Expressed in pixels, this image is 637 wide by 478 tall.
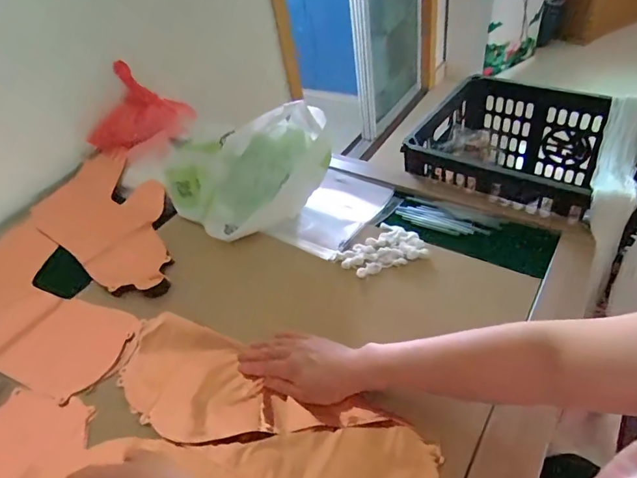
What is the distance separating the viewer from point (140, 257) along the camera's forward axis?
718 mm

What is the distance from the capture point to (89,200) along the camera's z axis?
0.850 m

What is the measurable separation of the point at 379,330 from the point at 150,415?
309 millimetres

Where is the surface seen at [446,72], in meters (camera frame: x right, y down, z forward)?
(0.788, -1.022, 2.701)

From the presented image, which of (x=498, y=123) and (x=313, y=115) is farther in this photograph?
(x=498, y=123)

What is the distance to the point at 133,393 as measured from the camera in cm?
55.1

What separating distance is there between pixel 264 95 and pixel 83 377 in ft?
3.368

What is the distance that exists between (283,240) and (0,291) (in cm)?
45.7

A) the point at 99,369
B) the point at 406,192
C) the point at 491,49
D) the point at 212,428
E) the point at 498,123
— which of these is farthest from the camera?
the point at 491,49

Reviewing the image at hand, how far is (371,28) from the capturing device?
2.105 m

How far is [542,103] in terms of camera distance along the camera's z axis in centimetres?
87.7

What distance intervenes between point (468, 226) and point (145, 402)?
20.37 inches

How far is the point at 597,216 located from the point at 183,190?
0.663 meters

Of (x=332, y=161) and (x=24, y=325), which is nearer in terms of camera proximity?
(x=24, y=325)

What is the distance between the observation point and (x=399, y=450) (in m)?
0.457

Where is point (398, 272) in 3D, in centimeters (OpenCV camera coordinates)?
(11.6, 4.8, 63.6)

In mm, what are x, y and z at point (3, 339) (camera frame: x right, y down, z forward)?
(-450, 144, 656)

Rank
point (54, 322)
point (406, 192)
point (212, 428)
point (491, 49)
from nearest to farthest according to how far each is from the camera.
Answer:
point (212, 428), point (54, 322), point (406, 192), point (491, 49)

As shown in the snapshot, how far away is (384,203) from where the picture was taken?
748mm

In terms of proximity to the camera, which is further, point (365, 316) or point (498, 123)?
point (498, 123)

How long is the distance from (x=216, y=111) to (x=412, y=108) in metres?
1.421

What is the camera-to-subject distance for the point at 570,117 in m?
0.863

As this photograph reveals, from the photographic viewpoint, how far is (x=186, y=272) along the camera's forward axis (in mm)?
703
